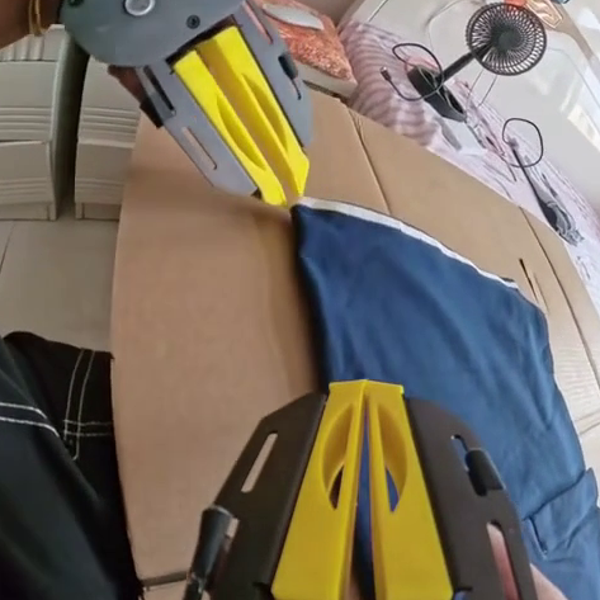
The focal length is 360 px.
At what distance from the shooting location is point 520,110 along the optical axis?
1.94 meters

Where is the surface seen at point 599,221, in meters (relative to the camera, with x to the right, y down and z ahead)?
(2.856, -0.977, 2.765)

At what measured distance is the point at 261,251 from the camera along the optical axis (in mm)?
469

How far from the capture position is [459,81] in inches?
66.03

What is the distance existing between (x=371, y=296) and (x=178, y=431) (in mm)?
295

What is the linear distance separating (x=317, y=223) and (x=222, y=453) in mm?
321

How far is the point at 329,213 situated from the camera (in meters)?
0.51

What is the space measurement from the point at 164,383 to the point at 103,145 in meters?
1.34

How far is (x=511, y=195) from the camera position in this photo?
131.1 centimetres

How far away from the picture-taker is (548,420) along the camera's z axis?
1.698 feet

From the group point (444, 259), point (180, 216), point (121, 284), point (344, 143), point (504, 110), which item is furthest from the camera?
point (504, 110)

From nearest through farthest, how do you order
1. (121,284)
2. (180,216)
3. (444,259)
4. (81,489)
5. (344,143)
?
(81,489)
(121,284)
(180,216)
(444,259)
(344,143)

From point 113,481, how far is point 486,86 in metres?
2.40

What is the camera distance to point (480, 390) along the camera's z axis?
48.0 cm

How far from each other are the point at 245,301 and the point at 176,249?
103 mm

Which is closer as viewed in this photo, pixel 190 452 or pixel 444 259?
pixel 190 452

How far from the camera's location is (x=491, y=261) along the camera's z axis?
0.82 metres

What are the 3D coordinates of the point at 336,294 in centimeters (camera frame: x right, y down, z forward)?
(4.6, -0.7, 45.5)

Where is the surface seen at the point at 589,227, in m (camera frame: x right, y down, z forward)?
(2.203, -0.716, 2.249)

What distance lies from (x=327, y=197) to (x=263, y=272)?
0.22m

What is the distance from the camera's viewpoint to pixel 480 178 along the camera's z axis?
3.860ft

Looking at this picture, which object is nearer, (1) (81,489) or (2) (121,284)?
(1) (81,489)

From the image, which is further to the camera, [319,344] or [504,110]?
[504,110]
